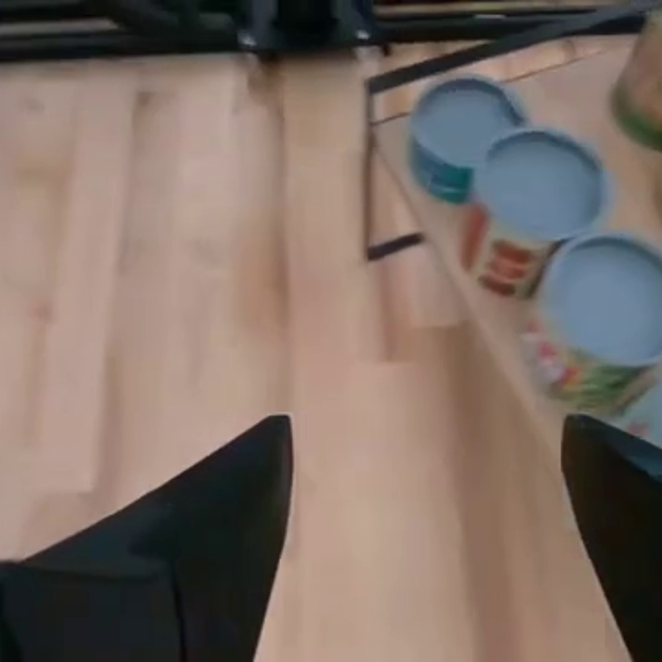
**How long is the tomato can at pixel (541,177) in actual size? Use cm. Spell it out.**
Eight centimetres

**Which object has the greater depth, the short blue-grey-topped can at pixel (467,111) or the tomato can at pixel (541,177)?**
The short blue-grey-topped can

